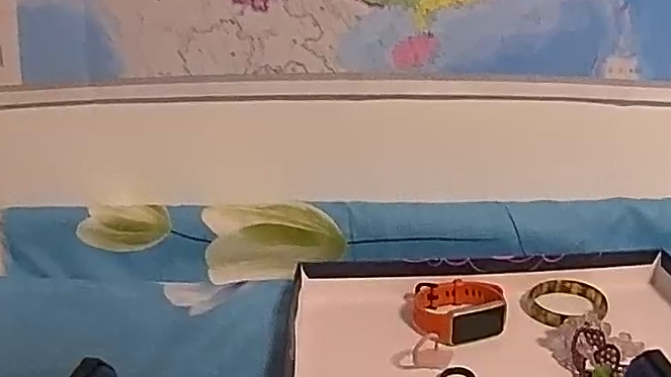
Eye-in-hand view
Confirm or deny: the orange smartwatch located at (479, 319) is wider than 3 centimetres. Write 1 for yes and 0 for no.
1

